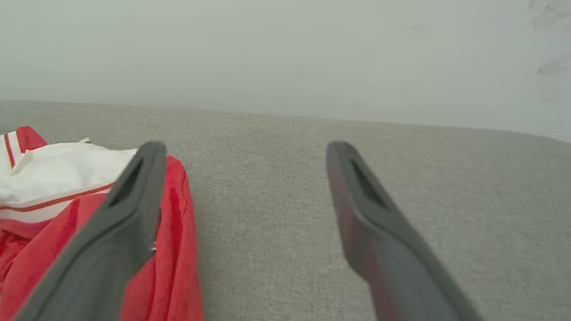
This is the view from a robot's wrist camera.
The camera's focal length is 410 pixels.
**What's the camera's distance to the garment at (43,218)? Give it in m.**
approx. 0.279 metres

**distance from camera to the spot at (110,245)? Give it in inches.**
approx. 3.0 inches

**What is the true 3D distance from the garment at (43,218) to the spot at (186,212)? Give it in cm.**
approx. 10.9 centimetres

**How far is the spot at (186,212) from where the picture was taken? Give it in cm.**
approx. 27.1 centimetres

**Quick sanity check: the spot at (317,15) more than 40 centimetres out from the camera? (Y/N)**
Y

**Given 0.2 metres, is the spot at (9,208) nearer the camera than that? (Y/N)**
N

